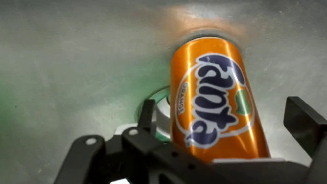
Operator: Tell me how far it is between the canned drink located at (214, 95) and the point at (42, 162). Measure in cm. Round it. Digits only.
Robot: 23
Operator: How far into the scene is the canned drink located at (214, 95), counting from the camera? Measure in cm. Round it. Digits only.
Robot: 14
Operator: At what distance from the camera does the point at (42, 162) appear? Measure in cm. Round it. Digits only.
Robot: 28
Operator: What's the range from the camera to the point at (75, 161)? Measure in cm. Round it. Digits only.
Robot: 10
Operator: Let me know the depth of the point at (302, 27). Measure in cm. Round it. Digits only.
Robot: 17
